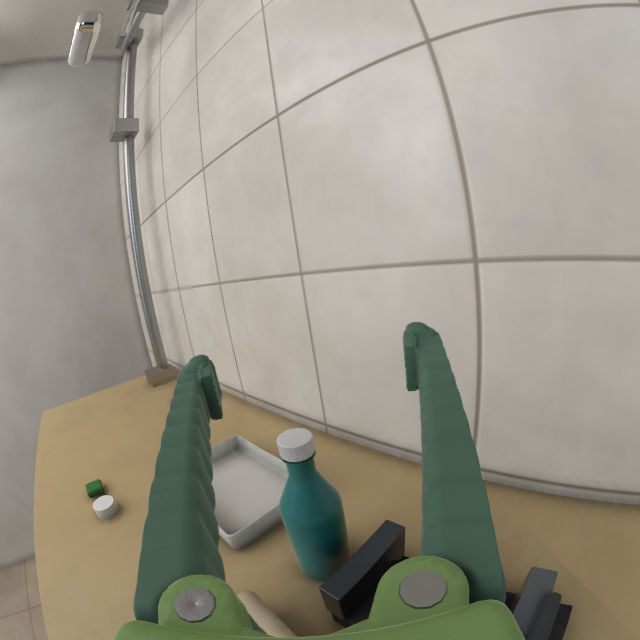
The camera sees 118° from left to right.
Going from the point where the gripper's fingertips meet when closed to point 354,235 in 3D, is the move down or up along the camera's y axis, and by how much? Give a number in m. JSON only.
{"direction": "up", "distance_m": 0.157}

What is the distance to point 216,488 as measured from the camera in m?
0.456

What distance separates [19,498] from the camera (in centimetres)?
87.2

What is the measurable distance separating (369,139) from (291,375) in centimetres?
46.3

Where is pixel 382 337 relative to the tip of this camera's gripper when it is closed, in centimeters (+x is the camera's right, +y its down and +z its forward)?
(10.0, -0.7, 22.2)

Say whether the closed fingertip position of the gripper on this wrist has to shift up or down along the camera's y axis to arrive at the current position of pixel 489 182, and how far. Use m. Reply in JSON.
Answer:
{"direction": "up", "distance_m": 0.189}

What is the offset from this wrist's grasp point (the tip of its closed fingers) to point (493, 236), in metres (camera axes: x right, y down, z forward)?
(0.205, -0.128, 0.076)

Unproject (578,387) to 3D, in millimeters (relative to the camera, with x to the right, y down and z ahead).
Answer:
(302, 79, 269)

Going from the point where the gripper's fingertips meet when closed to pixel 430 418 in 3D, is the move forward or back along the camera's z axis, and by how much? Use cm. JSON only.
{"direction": "back", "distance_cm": 12.3}

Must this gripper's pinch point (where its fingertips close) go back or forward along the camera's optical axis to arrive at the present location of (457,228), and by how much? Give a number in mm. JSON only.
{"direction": "forward", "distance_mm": 104}

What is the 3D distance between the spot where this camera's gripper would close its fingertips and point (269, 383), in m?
0.496

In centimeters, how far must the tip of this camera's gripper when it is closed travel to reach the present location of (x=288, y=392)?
44.8

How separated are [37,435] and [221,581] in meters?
1.771

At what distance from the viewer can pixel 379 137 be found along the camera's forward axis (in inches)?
14.42

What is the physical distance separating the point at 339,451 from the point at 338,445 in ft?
0.065

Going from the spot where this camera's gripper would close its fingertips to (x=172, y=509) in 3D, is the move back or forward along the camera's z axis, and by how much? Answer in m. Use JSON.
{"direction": "back", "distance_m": 0.156}

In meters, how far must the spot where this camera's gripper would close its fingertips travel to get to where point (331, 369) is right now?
0.321

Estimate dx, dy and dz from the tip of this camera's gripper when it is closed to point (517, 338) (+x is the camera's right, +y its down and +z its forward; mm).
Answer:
(240, -12, 84)

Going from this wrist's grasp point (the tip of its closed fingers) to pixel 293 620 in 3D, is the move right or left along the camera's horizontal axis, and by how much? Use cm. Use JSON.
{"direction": "left", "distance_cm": 2.0}

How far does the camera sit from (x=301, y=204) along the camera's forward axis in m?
0.495
